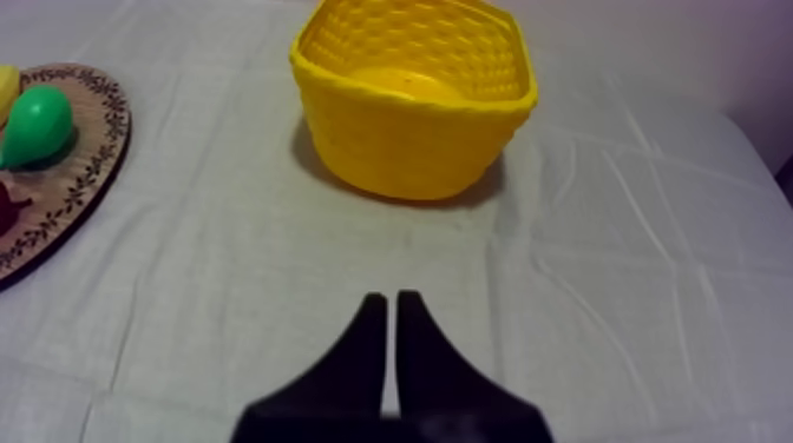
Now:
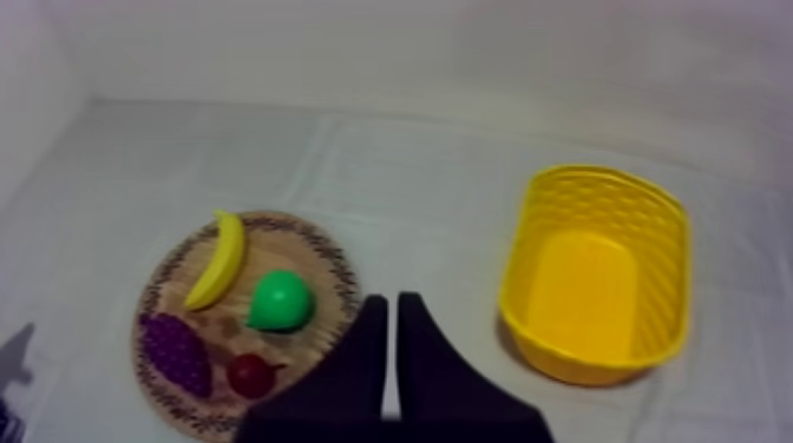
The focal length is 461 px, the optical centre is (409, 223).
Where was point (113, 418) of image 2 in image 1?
out of view
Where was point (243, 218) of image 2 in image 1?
[24, 73]
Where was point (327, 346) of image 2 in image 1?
[83, 172]
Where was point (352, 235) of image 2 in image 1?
[133, 77]
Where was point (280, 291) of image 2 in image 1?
[38, 104]
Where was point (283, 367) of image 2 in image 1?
[30, 203]
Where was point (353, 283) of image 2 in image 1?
[124, 109]
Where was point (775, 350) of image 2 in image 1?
[646, 189]
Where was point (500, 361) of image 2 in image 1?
[298, 178]
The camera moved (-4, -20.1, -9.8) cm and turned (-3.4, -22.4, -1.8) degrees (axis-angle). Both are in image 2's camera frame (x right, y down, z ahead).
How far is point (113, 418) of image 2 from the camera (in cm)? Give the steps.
Same point in image 1: out of view, so can't triangulate
Depth ≈ 44.1 cm
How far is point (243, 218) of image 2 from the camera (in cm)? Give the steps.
Same point in image 1: (24, 73)
Lens distortion: too large to triangulate
Depth ≈ 59.2 cm
